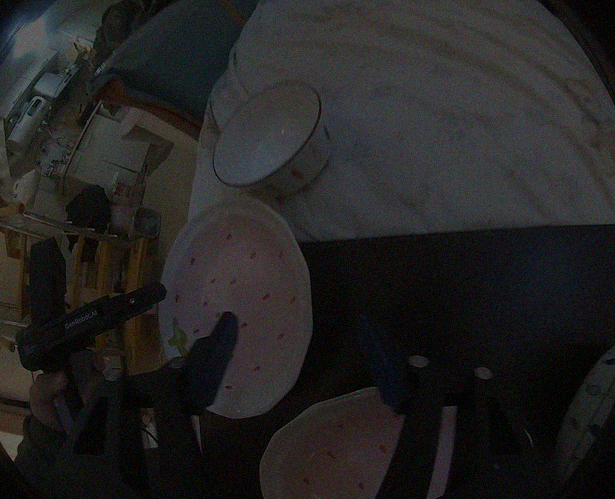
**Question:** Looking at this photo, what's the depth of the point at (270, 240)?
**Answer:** 189 mm

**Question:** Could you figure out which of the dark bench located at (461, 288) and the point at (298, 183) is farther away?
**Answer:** the point at (298, 183)

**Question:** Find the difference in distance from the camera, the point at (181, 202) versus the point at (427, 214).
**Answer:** 1110 mm

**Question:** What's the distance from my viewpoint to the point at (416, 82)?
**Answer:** 162 mm

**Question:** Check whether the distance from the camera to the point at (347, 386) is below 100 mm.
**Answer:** no

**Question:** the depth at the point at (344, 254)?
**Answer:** 174 mm

